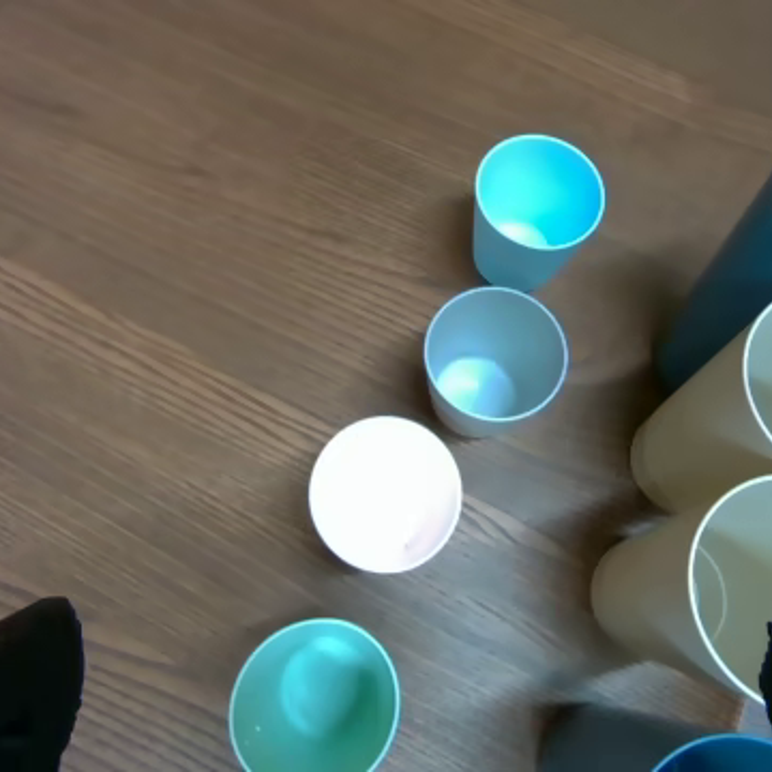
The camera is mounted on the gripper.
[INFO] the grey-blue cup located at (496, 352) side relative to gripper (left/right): right
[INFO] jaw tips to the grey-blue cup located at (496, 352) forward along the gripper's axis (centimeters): 33.3
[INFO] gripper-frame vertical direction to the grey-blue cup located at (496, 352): down
